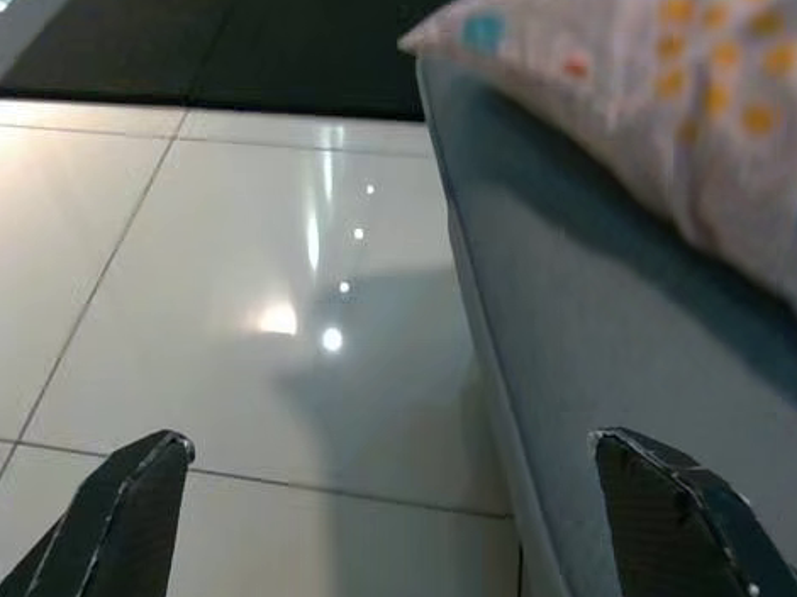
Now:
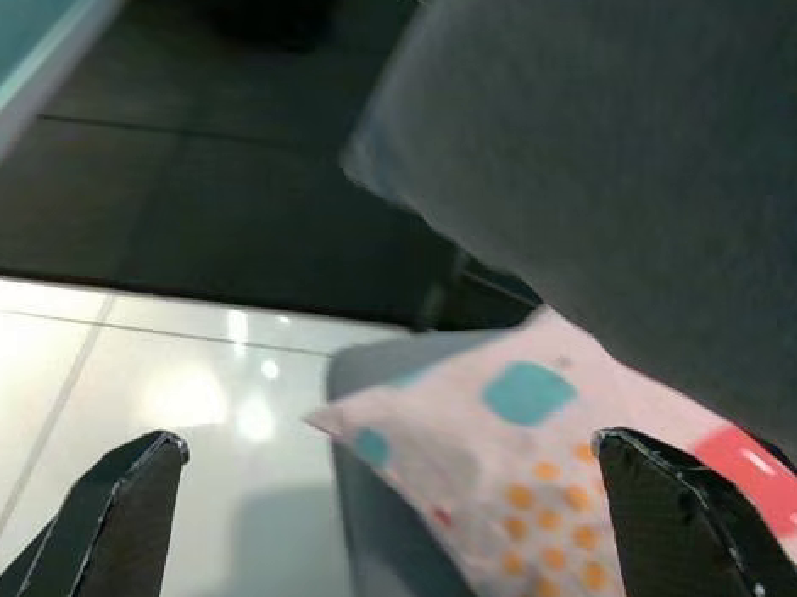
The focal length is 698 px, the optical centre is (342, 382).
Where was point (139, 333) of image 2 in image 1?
[216, 143]
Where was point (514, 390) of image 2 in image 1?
out of view
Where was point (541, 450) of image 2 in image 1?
out of view
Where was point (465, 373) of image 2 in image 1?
out of view
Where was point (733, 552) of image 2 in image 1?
on the gripper
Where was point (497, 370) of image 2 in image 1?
out of view
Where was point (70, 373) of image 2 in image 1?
[148, 180]
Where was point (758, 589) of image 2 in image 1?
on the gripper
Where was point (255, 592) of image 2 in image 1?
[343, 367]
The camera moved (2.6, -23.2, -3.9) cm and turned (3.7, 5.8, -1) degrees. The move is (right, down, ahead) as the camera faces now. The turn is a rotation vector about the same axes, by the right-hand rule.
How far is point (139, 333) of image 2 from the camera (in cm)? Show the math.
Same point in image 1: (216, 143)
Lens distortion: small
With the camera's turn undone = (216, 143) rotated by (-3.7, -5.8, 1) degrees = (149, 185)
Disparity in y = 185 - 333 = -148 px
Pixels from centre = 185 - 382 = -197 px
Depth = (focal length * move down - pixels from centre * move ahead) / disparity = (698 * (-23.2) - (-197) * (-3.9)) / (-148) = (-16193.6 - 768.3) / (-148) = -16961.9 / (-148) = 114.6 cm
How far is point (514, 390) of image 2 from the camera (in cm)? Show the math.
Same point in image 1: out of view, so can't triangulate
Estimated depth: about 42.1 cm
